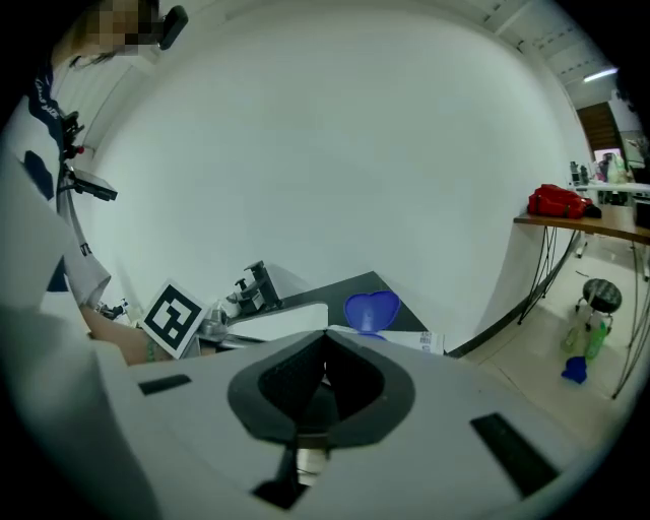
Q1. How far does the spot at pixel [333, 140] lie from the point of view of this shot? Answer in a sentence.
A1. The spot at pixel [333, 140] lies at roughly 0.483 m from the camera.

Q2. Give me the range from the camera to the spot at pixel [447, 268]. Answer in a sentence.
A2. The camera is separated from the spot at pixel [447, 268] by 0.569 m.

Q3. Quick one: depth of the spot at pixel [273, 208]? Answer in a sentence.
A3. The photo places the spot at pixel [273, 208] at a depth of 0.531 m.

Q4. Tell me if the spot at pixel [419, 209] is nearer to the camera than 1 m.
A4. yes

